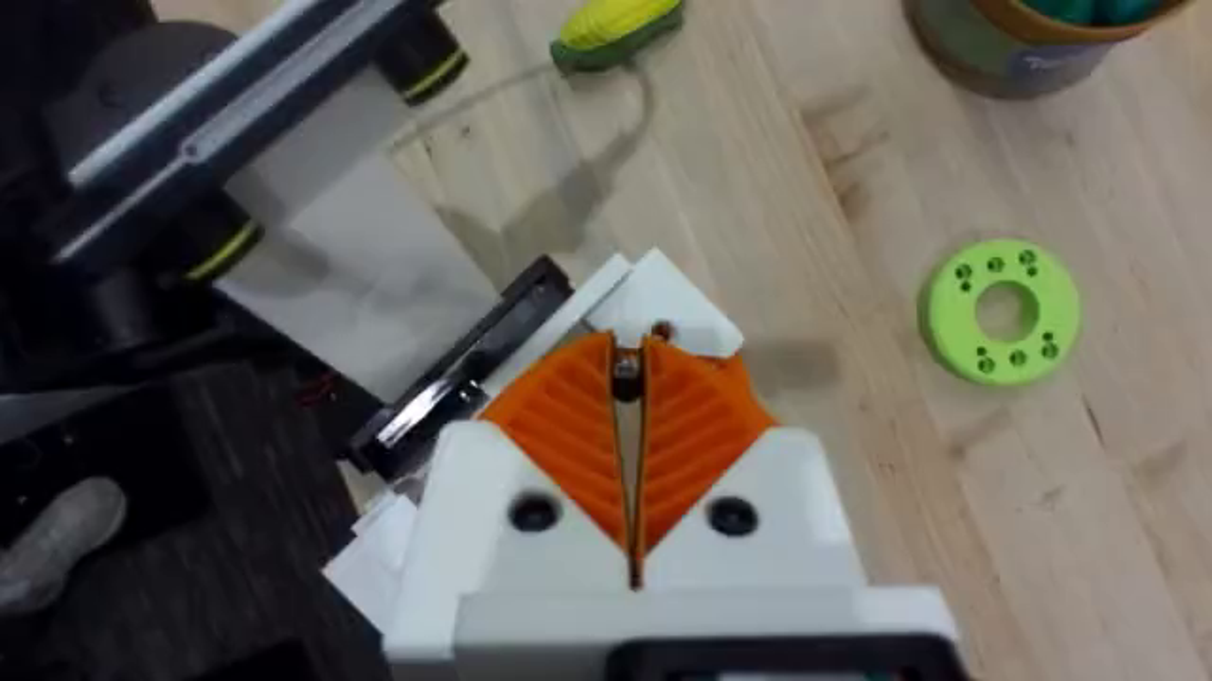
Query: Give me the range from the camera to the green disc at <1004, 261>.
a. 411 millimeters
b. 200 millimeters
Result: a
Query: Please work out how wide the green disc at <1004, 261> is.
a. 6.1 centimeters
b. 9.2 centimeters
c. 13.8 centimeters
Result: b
